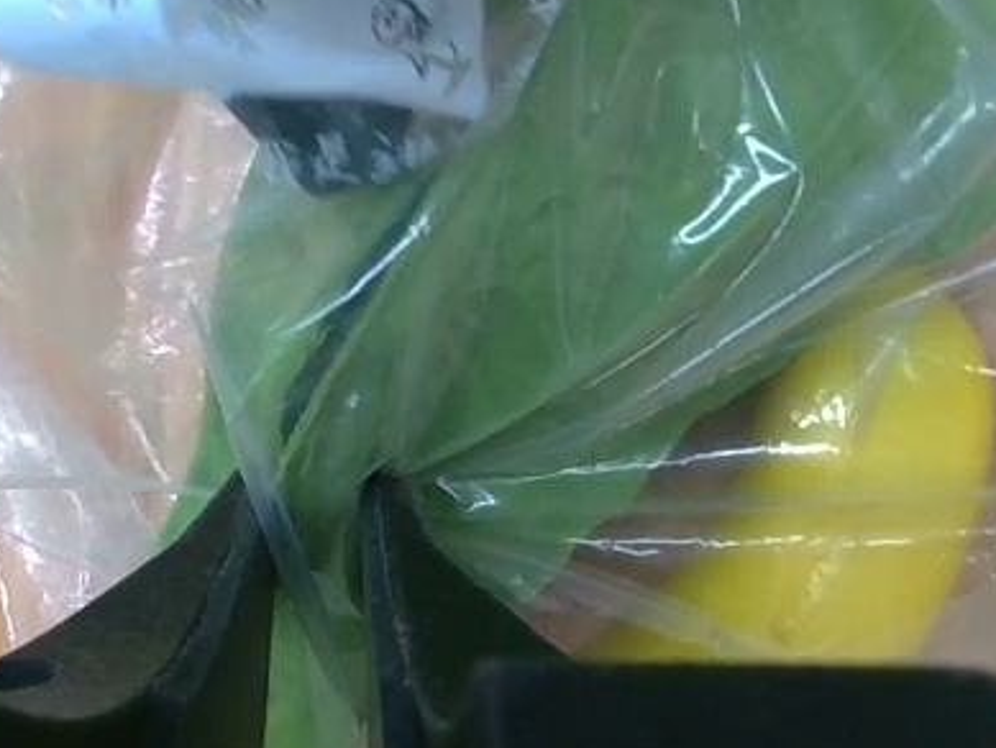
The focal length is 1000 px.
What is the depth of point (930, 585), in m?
0.16
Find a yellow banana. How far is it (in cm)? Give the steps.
Location: (835, 562)
Opposite edges: (751, 466), (944, 598)
Span in pixels = √((944 - 751)² + (598 - 466)²) = 234 px
Actual span ≈ 3.8 cm
Distance = focal length · actual span / span in pixels = 1000 · 3.8 / 234 = 16.2 cm
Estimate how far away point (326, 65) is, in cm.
10.2
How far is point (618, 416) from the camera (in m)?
0.16
